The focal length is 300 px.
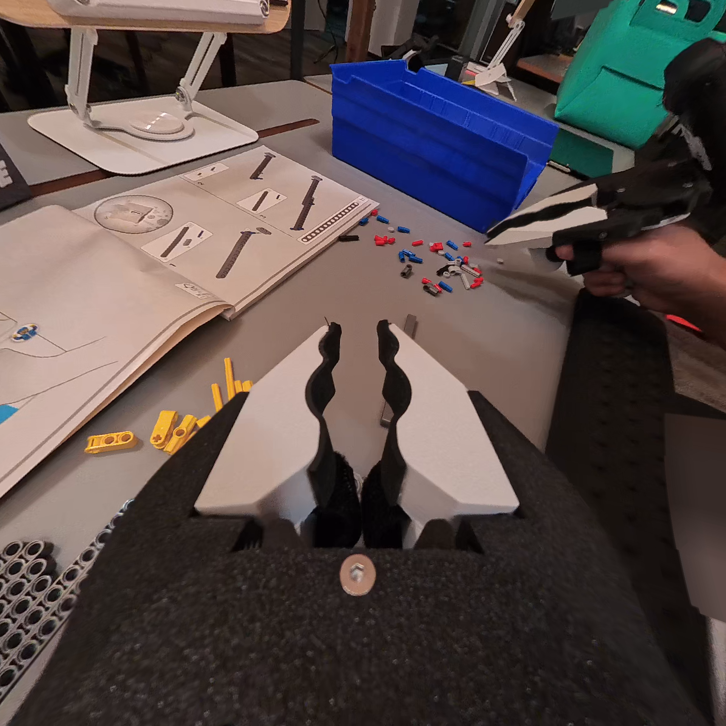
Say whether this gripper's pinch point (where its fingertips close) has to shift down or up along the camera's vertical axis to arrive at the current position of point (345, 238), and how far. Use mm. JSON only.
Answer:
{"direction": "up", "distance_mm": 127}

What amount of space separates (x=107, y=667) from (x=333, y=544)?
143mm

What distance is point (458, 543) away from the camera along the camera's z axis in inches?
2.50

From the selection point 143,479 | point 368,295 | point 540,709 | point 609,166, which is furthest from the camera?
point 609,166

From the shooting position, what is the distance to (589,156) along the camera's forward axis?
2.593 ft

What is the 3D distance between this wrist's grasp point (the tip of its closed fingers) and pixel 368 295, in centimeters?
15.7

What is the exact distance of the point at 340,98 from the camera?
0.407 m

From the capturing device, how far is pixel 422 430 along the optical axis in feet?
0.268

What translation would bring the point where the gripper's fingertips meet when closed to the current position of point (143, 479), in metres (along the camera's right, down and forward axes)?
(-0.124, 0.080, 0.019)

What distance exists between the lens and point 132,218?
28.7 centimetres

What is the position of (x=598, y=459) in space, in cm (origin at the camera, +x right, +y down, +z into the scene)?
(16.9, 6.9, 21.9)

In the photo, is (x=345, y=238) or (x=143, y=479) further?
(x=345, y=238)

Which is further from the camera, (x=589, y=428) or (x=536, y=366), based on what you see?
(x=536, y=366)

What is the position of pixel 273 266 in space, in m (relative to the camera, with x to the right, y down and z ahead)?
(-0.085, -0.092, 0.291)

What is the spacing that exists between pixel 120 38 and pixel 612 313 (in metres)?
3.489

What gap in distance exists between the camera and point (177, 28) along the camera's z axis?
296mm

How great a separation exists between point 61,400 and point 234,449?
6.71 inches

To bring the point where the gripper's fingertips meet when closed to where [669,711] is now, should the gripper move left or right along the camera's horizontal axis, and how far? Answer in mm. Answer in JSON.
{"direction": "right", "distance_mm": 40}

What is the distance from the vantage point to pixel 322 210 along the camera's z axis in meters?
0.369

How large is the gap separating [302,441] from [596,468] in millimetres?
232

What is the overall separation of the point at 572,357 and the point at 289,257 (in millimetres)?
292

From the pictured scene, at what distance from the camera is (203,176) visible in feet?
1.168

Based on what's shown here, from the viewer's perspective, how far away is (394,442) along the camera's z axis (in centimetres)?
7.9

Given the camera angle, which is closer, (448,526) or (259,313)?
(448,526)

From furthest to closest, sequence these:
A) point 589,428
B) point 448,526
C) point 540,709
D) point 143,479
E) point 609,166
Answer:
point 609,166 > point 589,428 > point 143,479 > point 448,526 > point 540,709

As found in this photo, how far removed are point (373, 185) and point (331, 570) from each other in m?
0.494

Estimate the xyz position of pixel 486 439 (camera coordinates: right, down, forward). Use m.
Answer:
(0.032, 0.020, 0.079)
